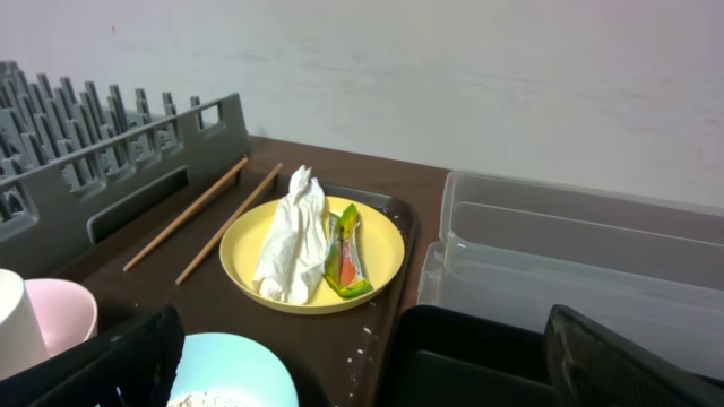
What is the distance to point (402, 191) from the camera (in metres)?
0.528

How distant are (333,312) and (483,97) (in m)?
0.393

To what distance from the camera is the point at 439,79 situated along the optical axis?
55.0cm

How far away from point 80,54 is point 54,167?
0.563 m

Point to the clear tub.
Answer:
(566,244)

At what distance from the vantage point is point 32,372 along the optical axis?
0.199ft

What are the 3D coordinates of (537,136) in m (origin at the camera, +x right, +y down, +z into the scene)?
(0.265, -0.097, 0.541)

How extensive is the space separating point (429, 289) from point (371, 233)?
0.308ft

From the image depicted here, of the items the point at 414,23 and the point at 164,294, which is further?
the point at 414,23

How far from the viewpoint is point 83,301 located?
0.849ft

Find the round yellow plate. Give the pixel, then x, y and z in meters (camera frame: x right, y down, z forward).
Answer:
(379, 244), at (0.022, 0.046, 0.392)

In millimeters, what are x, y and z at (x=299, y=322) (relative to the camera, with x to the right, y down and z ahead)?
(-50, 102, 309)

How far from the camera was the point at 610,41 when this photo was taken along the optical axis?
467mm

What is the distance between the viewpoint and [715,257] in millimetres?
334

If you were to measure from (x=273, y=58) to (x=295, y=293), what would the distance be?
443 mm

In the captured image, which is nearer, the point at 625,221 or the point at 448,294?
the point at 448,294

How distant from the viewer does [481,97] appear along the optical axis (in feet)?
1.781

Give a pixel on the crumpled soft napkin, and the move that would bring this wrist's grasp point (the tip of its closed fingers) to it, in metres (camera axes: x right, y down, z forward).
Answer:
(292, 235), offset (-0.067, -0.001, 0.276)

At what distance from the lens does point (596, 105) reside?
501 millimetres

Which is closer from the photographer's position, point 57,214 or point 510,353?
point 510,353
